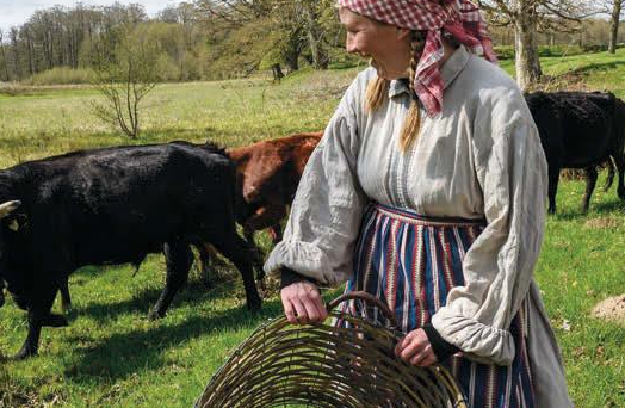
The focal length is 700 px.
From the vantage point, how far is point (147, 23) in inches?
2630

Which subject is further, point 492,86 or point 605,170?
point 605,170

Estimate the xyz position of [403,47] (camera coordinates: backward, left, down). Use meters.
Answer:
(-2.61, -0.33, -0.57)

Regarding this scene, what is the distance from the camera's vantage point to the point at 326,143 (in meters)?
2.93

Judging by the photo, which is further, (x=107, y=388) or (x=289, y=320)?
(x=107, y=388)

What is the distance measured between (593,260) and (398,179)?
6.54 meters

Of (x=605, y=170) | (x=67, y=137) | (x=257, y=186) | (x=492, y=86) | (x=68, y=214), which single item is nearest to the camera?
(x=492, y=86)

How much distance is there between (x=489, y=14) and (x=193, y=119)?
1290cm

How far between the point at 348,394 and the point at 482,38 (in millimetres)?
1554

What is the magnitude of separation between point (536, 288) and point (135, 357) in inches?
175

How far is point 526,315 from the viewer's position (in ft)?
8.69

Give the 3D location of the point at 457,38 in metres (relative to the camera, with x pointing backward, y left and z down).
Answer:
(-2.61, -0.52, -0.60)

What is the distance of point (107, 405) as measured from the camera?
5.35 m

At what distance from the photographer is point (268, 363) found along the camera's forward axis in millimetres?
2946

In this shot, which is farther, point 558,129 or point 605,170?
point 605,170

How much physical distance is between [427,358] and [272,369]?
78cm

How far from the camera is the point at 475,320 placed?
246cm

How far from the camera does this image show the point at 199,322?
7297 mm

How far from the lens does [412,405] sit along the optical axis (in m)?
2.79

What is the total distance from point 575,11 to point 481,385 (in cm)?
2446

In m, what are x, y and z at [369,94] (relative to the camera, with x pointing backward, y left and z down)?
(-2.87, -0.22, -0.44)

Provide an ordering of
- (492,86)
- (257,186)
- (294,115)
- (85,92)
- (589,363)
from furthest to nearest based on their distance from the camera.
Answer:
(85,92)
(294,115)
(257,186)
(589,363)
(492,86)

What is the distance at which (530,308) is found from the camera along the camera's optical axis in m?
2.68
